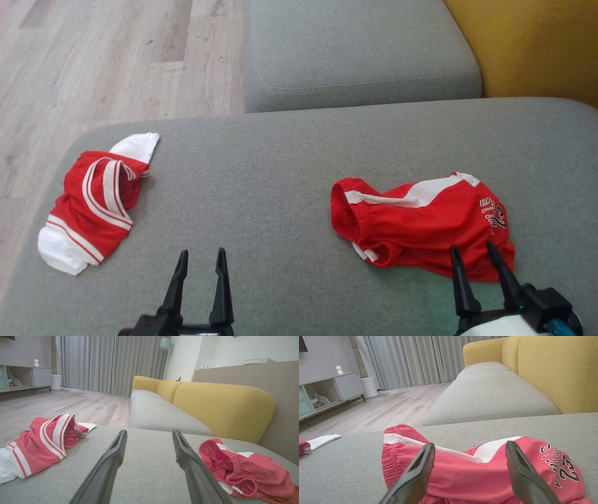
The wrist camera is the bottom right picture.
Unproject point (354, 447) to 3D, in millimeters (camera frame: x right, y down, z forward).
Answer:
(-233, 70, 457)

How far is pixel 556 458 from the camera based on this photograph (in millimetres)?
188

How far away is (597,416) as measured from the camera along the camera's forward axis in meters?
0.40

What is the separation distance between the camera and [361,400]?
135.12 inches

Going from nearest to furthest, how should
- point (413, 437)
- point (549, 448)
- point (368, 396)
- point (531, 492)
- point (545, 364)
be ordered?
point (531, 492) → point (549, 448) → point (413, 437) → point (545, 364) → point (368, 396)

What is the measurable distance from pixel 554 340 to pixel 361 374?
341.4 centimetres

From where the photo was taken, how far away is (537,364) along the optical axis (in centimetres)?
95.0

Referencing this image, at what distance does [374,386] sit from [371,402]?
55.2 cm

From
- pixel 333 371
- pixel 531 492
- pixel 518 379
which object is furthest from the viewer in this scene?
pixel 333 371

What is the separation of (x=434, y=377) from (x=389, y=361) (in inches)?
39.40

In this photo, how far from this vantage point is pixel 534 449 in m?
0.21

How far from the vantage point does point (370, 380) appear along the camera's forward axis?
340.2cm

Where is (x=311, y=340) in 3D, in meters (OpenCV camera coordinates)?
(-1.956, -1.129, 2.728)

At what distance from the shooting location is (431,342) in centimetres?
370.3

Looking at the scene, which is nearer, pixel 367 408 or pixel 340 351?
pixel 367 408

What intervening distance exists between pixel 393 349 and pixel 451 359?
1.23m

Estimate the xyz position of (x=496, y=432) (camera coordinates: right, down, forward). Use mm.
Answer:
(109, 28, 386)

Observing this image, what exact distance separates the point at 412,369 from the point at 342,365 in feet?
4.22

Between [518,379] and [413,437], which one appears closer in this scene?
[413,437]

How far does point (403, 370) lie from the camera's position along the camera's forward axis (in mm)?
3990

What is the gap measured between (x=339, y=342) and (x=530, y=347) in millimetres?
3288

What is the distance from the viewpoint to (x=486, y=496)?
17.3 centimetres

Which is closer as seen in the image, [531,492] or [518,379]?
[531,492]
